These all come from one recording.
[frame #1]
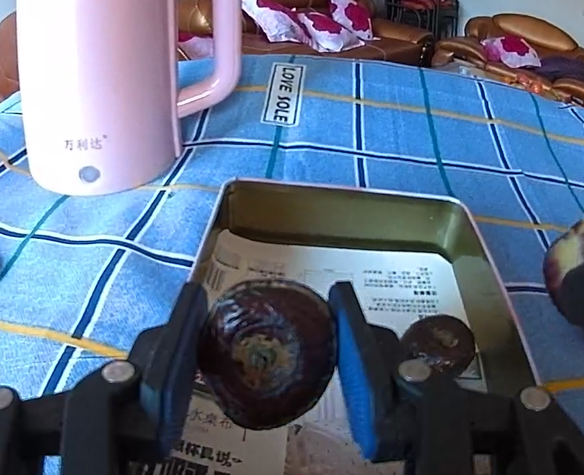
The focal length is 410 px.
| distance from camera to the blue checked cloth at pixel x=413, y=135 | 38.8 cm |
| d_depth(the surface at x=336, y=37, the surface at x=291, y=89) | 195.0 cm |
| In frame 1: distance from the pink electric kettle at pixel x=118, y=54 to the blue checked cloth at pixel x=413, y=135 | 28.2 cm |
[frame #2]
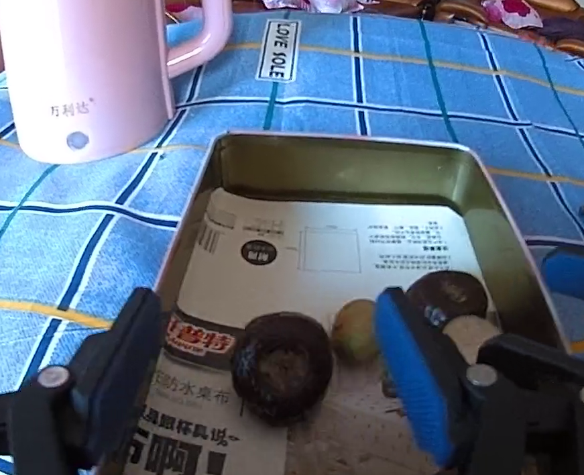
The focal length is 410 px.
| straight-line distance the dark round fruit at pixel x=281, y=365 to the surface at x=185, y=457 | 4.9 cm |
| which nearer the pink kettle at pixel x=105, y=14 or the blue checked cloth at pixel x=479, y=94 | the pink kettle |
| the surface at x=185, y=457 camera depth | 12.9 cm |
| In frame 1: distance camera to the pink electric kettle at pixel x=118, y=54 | 25.1 cm |
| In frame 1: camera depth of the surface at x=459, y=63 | 288.8 cm |
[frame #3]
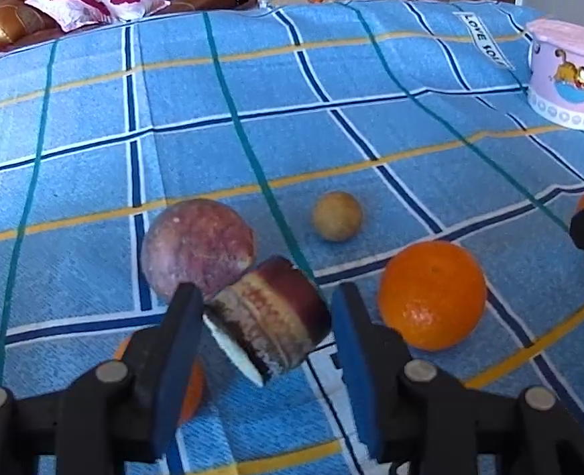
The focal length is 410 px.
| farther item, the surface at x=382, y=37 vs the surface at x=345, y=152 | the surface at x=382, y=37 |
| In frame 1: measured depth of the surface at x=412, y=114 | 40.4 cm |
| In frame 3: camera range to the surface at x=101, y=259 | 20.1 cm |
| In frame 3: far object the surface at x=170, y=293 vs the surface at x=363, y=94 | the surface at x=363, y=94 |
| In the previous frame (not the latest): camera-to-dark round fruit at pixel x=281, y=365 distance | 14.1 cm |
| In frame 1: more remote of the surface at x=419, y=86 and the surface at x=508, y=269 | the surface at x=419, y=86 |
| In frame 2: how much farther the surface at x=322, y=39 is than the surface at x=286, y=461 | 24.9 cm |
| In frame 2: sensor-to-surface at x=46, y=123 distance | 25.1 cm |
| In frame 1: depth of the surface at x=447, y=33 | 355.9 cm |
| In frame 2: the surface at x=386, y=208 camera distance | 24.4 cm |
